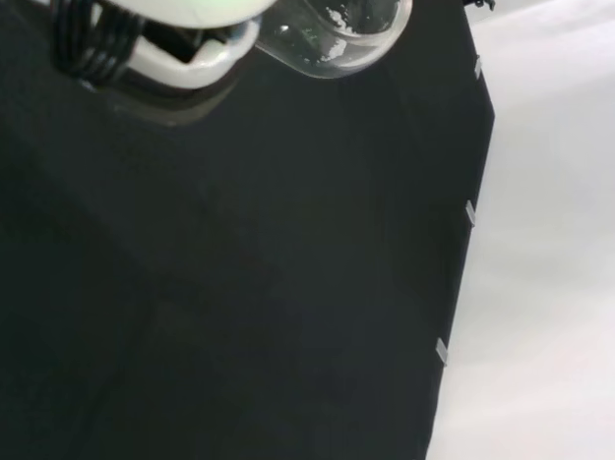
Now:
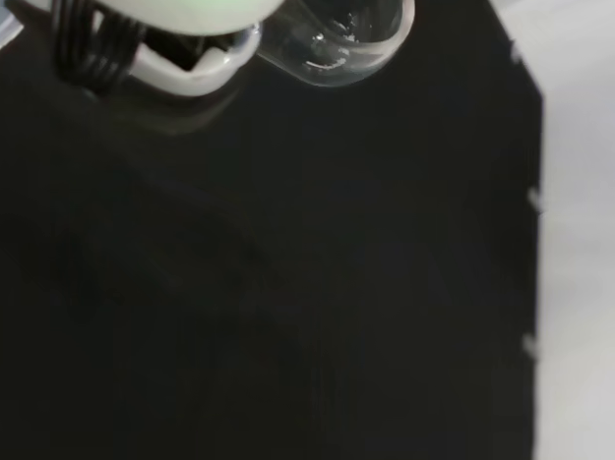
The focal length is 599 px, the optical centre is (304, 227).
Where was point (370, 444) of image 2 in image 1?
[285, 421]
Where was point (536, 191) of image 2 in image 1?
[473, 204]
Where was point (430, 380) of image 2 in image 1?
[350, 368]
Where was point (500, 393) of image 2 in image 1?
[409, 391]
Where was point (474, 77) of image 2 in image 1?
[438, 83]
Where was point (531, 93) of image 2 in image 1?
[484, 112]
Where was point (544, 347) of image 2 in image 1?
[454, 353]
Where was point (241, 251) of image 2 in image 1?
[195, 207]
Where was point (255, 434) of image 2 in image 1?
[178, 395]
